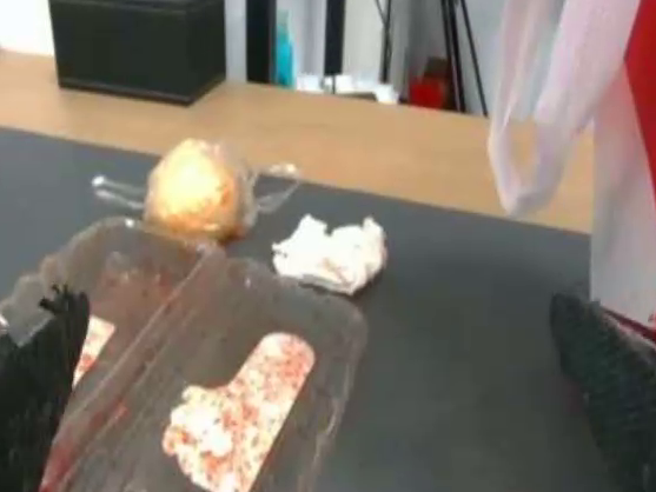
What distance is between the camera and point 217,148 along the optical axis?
471 mm

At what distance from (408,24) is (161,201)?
1992 millimetres

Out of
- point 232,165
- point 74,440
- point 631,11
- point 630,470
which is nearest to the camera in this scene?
point 630,470

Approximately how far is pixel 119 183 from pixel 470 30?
2399mm

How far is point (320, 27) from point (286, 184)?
3.294ft

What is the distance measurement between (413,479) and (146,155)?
1.394ft

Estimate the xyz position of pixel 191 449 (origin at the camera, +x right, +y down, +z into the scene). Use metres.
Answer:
(-0.076, 0.085, 0.310)

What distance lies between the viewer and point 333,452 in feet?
1.037

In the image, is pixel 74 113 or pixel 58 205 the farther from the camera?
pixel 74 113

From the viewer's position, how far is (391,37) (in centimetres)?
190.3

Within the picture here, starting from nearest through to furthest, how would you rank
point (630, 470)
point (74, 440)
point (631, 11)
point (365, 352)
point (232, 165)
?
point (630, 470)
point (631, 11)
point (74, 440)
point (365, 352)
point (232, 165)

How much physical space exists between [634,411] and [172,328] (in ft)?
1.059

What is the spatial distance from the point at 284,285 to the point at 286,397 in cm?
9.2

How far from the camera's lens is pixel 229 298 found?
1.341 ft

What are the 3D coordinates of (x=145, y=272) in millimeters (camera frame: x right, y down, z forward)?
(-140, 15, 429)

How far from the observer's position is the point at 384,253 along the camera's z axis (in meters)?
0.449

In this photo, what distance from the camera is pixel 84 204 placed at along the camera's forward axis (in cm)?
52.1

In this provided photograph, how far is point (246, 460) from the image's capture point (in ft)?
1.001

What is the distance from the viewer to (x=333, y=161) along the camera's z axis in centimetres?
63.0

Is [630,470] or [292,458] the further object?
[292,458]

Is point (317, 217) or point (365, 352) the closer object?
point (365, 352)

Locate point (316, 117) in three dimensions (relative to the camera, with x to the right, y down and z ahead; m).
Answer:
(-0.017, -0.121, 0.736)

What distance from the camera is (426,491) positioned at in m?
0.300
